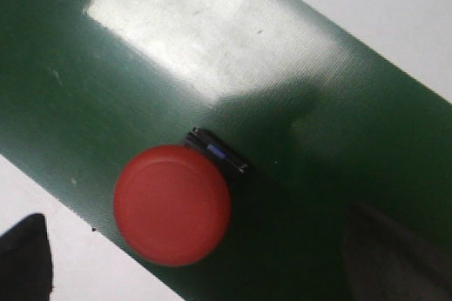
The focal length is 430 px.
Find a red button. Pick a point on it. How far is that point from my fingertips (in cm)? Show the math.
Where the fingertips would meet: pixel (204, 242), depth ≈ 11.7 cm
Red button: pixel (172, 193), depth ≈ 12.8 cm
Forward = object depth - fingertip depth = 12.8 - 11.7 = 1.1 cm
Right of the fingertips ≈ -0.9 cm
Down from the fingertips ≈ -1.1 cm
Distance = √(forward² + right² + down²) = √(1.1² + (-0.9)² + (-1.1)²) = 1.8 cm
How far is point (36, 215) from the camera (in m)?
0.113
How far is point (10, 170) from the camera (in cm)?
30.1
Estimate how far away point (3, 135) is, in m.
0.225
